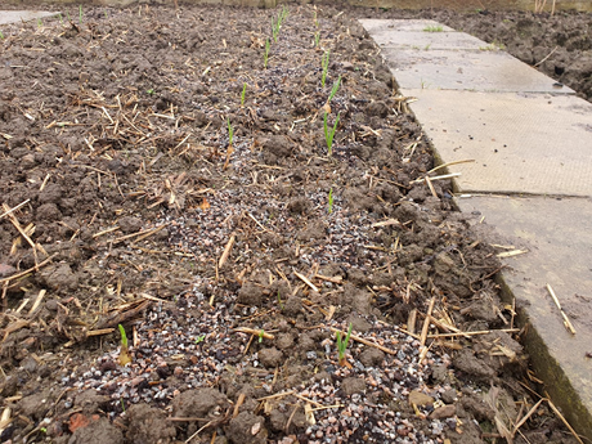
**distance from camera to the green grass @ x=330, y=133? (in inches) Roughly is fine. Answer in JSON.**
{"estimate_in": 49}

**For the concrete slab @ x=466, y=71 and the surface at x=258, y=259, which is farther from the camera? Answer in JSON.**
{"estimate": "concrete slab @ x=466, y=71"}

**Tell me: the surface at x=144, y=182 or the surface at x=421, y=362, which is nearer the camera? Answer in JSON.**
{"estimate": "surface at x=421, y=362"}

